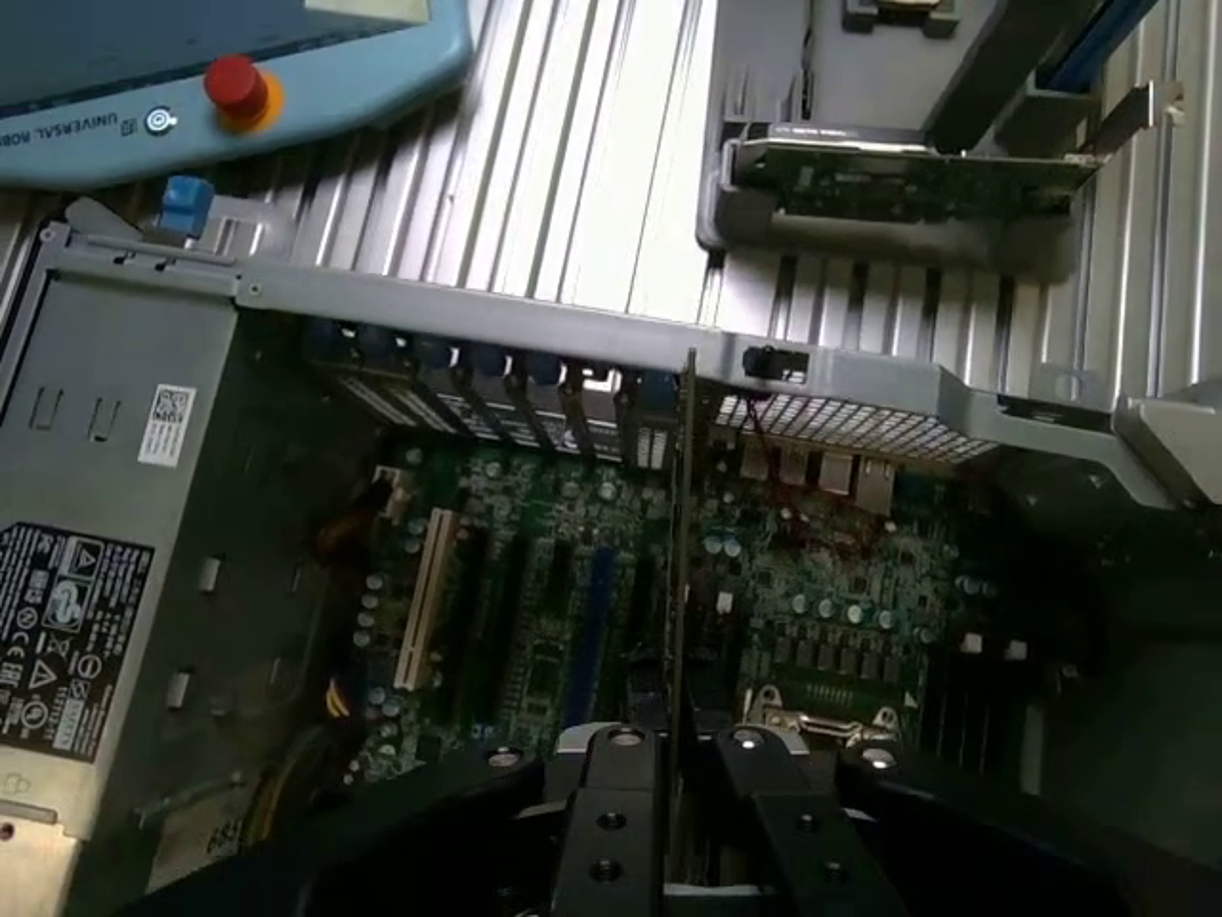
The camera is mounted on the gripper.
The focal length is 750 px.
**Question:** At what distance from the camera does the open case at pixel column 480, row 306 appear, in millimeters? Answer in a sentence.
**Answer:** The estimated depth of the open case at pixel column 480, row 306 from the camera is 235 mm.

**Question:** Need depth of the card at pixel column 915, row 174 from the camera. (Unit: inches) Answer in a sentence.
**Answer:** Seen from the camera, the card at pixel column 915, row 174 lies at a depth of 13.8 in.

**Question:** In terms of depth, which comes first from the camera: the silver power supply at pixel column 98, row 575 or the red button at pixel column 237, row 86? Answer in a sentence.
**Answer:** Of the silver power supply at pixel column 98, row 575 and the red button at pixel column 237, row 86, the one in front from the camera's view is the silver power supply.

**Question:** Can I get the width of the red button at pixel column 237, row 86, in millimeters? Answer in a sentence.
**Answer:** Edge to edge, the red button at pixel column 237, row 86 spans 30 mm.

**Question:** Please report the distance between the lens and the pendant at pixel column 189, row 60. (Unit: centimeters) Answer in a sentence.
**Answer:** Measured from the camera, the pendant at pixel column 189, row 60 is 41.1 cm away.

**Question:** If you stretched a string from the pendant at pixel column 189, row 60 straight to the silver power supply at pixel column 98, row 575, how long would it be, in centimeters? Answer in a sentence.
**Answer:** distance from the pendant at pixel column 189, row 60 to the silver power supply at pixel column 98, row 575 is roughly 32.6 cm

